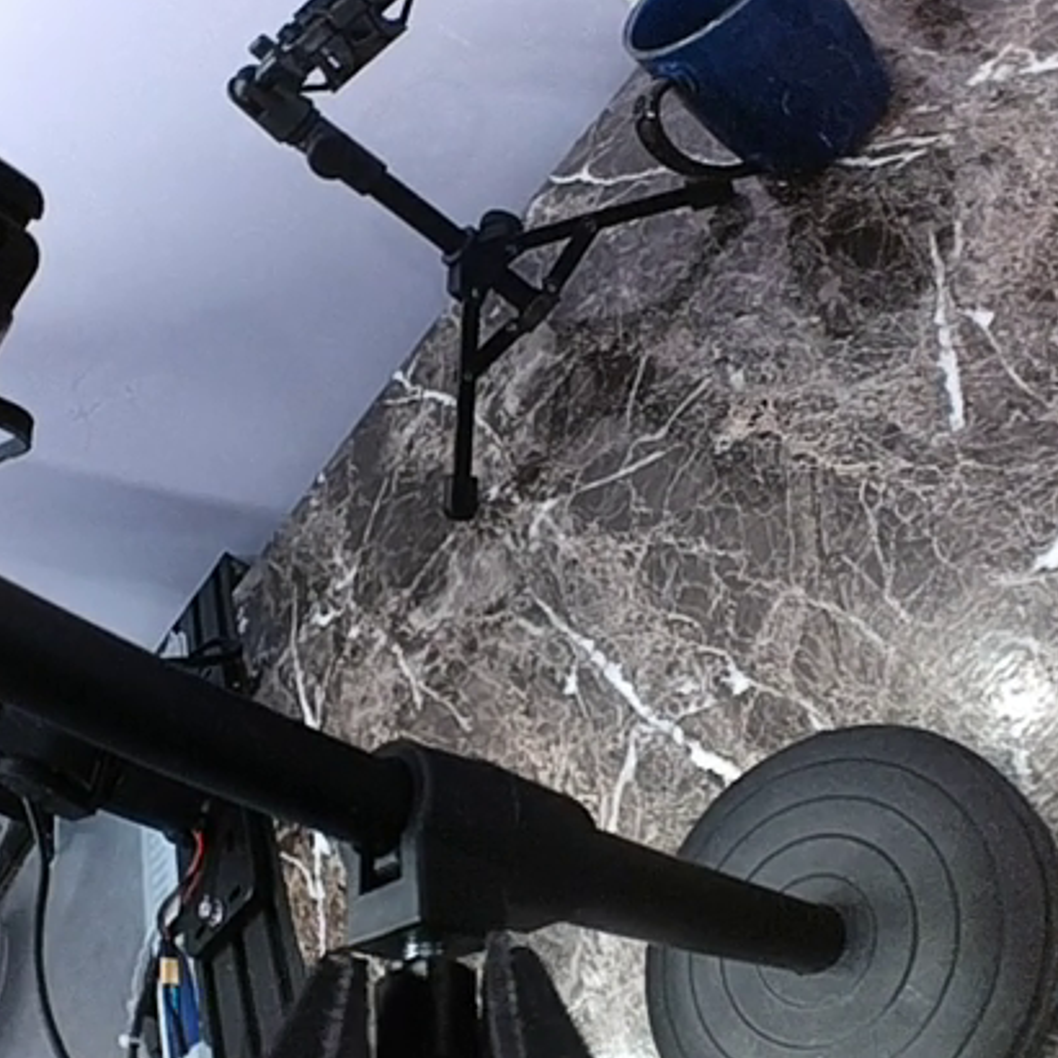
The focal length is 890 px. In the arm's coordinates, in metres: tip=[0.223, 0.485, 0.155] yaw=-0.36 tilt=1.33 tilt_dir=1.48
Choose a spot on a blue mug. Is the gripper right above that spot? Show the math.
Blue mug: at (741, 29)
Going straight down, the gripper lands at: (854, 1047)
Gap right in the picture ≈ 0.105 m, after correcting for the viewing angle (in raw pixels, the point is left of the landing spot)
Gap up in the picture ≈ 0.296 m
Picture right, in the arm's axes = (cos(yaw), sin(yaw)) = (cos(-0.36), sin(-0.36)) = (0.936, -0.352)
Picture up, in the arm's axes = (-sin(yaw), cos(yaw)) = (0.352, 0.936)
Move = gap right × picture right + gap up × picture up = 0.105 × (0.936, -0.352) + 0.296 × (0.352, 0.936) = (0.202, 0.240) m
Target = tip + move = (0.223, 0.485) + (0.202, 0.240) = (0.425, 0.725) m
Distance to move = √(0.202² + 0.240²) = 0.314 m
Lined up (within 0.02 m)? 0.314 ≥ 0.02, so no
